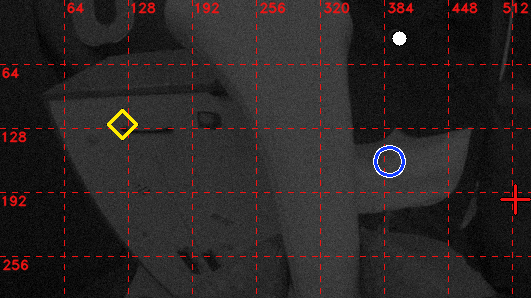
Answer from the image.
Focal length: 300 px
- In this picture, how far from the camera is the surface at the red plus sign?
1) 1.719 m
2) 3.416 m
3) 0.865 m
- 3
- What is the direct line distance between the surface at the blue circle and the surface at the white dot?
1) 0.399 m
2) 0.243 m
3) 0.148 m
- 2
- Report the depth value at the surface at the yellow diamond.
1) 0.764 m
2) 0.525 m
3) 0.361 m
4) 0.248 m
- 2
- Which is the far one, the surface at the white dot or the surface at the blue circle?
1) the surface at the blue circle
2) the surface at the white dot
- 1
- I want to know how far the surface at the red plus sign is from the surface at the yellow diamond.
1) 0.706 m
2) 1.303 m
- 2
